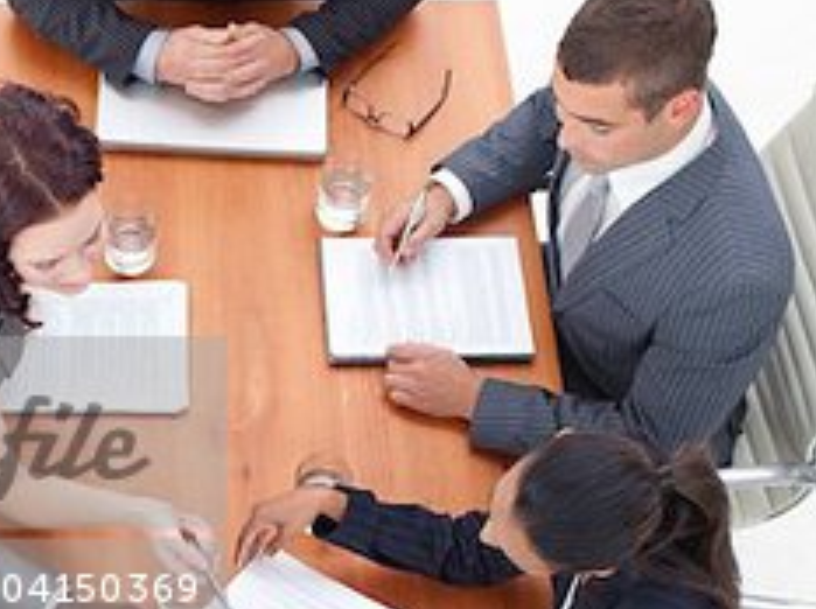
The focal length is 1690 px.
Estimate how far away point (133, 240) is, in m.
2.436
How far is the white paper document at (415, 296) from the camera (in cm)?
245.7
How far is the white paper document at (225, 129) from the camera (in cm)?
260.4
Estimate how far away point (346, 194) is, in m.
2.490
